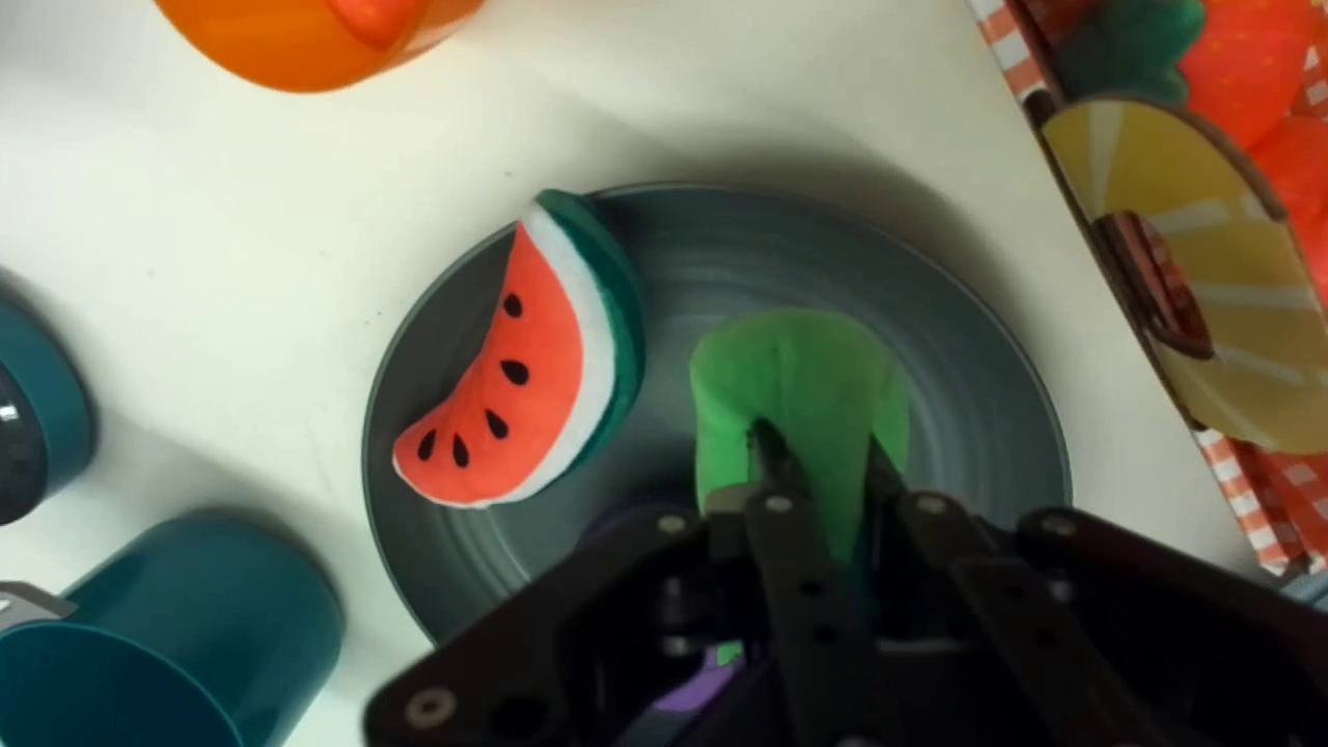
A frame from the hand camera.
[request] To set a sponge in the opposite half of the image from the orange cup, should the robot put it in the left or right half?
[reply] Right.
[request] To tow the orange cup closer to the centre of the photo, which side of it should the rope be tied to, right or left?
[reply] Right.
